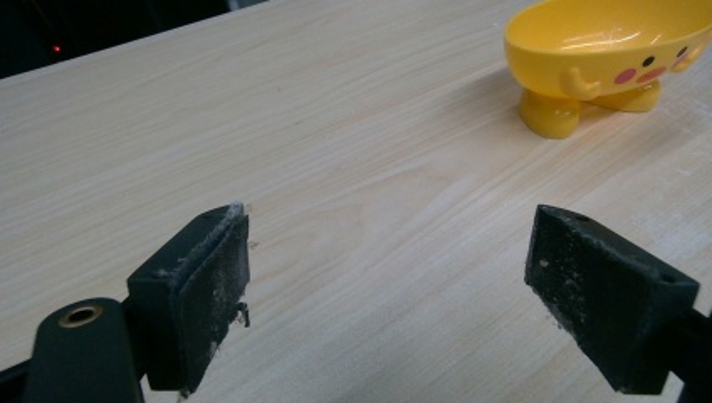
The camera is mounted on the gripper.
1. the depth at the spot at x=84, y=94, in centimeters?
31.9 cm
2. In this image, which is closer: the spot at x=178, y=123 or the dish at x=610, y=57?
the dish at x=610, y=57
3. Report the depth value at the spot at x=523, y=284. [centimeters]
16.6 cm
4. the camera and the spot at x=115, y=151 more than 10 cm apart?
yes
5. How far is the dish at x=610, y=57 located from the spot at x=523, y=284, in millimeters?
124 mm
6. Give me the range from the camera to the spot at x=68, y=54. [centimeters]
121.2 cm
